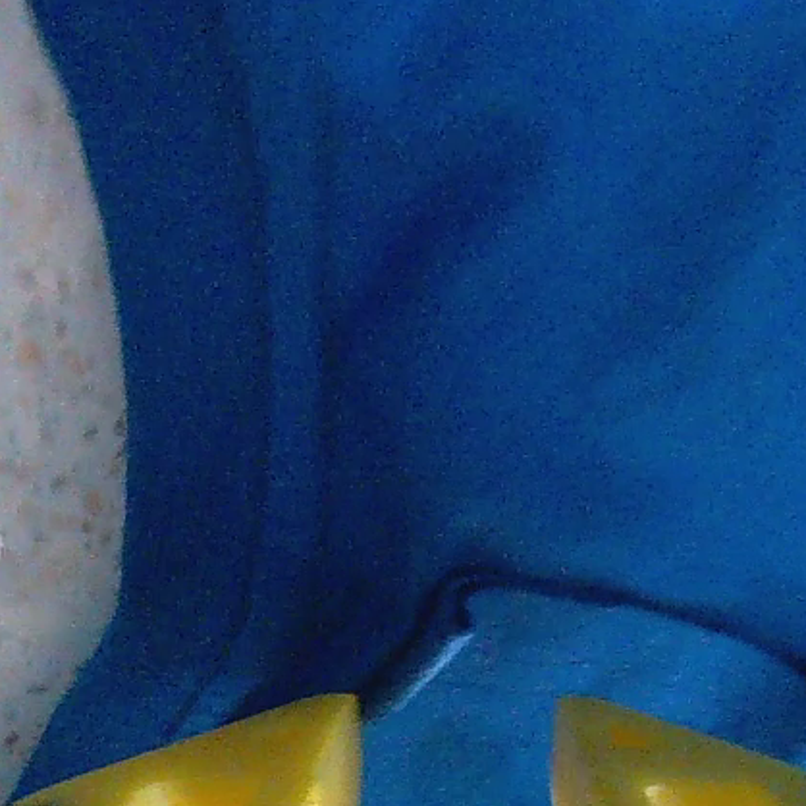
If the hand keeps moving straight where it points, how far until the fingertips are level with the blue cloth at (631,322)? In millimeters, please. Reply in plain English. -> The approach-axis offset between the TCP and the blue cloth is 28 millimetres.
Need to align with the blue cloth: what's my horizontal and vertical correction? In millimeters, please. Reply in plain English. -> The lateral and vertical move bringing the gripper in line with the blue cloth is 22 millimetres to the right and 44 millimetres up.
